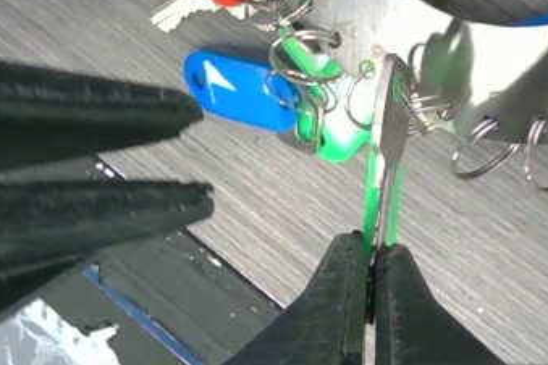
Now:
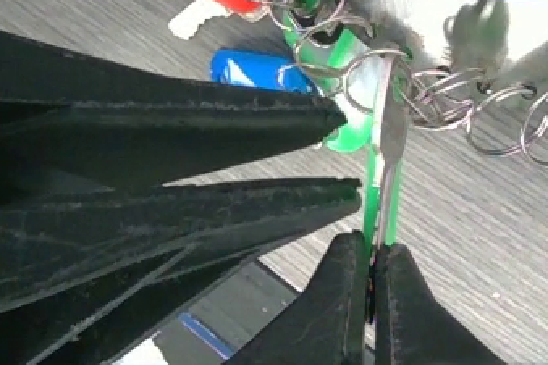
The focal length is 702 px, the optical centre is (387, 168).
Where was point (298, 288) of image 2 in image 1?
[269, 294]
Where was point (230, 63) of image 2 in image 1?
[206, 63]
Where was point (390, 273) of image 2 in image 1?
on the gripper
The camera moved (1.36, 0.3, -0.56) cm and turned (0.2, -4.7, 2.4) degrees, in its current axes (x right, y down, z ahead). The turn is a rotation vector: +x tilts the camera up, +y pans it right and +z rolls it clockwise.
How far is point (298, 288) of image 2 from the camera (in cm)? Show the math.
Same point in image 1: (269, 294)
Lens distortion: small
Without the rotation = (269, 294) rotated by (-0.2, 4.7, -2.4) degrees = (333, 299)
Disparity in x = 333 − 298 = 35 px
Pixels from centre = 333 − 387 = -54 px
Depth = (focal length × move right − pixels from centre × move ahead) ÷ disparity = (702 × 1.36 − (-54) × (-0.56)) ÷ 35 = (954.72 − 30.24) ÷ 35 = 924.48 ÷ 35 = 26.4 cm
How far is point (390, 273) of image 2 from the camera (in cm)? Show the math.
Same point in image 1: it moves with the camera, so can't triangulate
Depth ≈ 11.9 cm
